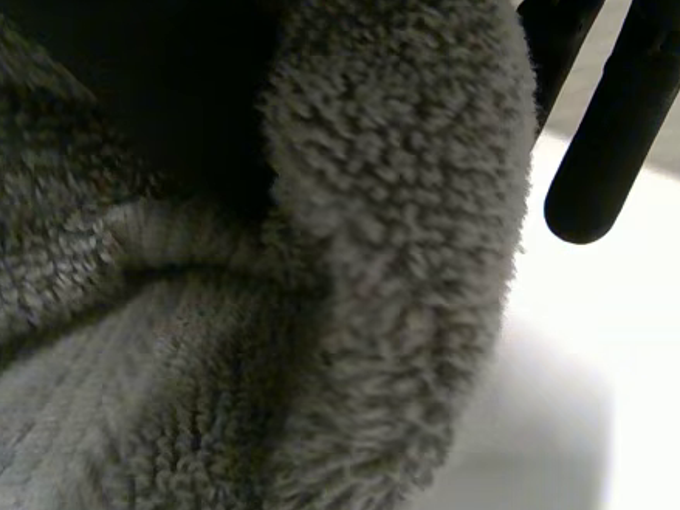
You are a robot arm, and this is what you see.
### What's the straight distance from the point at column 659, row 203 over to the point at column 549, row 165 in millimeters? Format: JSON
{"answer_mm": 89}

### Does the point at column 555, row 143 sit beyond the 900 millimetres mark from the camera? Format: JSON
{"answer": false}

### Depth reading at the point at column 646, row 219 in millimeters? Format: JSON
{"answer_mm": 394}

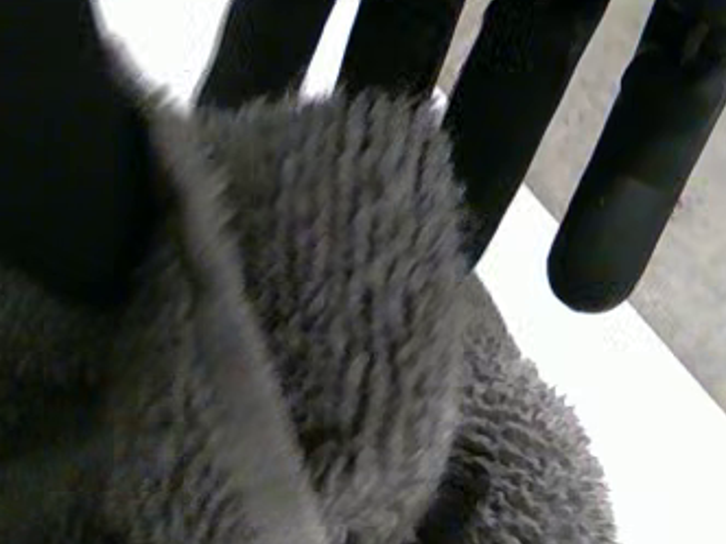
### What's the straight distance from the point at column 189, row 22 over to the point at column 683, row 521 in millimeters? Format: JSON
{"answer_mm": 384}

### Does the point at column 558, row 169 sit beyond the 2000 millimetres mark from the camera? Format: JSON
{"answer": false}

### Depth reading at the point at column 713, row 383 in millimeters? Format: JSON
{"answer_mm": 670}

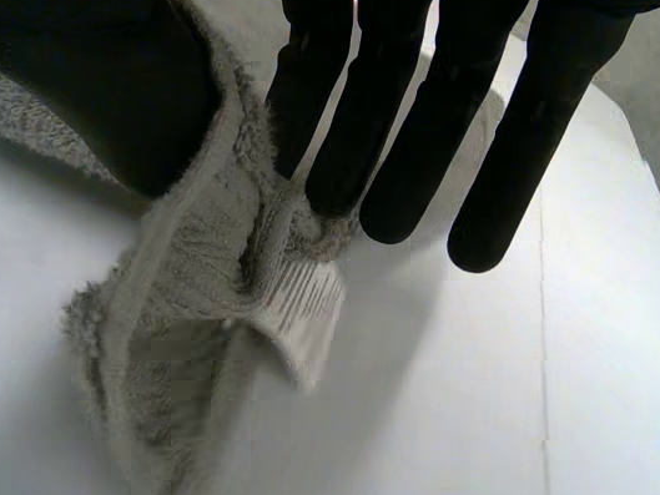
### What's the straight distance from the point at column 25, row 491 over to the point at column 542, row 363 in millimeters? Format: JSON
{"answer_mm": 191}

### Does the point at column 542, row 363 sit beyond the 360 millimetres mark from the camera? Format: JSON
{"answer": false}

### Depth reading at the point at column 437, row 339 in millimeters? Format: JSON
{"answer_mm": 195}

